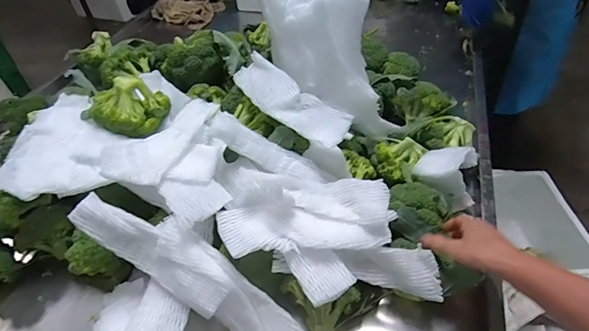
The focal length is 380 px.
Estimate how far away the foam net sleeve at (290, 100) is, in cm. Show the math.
Opposite edges: (240, 69), (343, 138)
True span ≈ 19.2 cm
Apparent span = √((343 - 240)² + (138 - 69)²) = 124 px
Depth = focal length · true span / apparent span = 380 · 19.2 / 124 = 58.8 cm
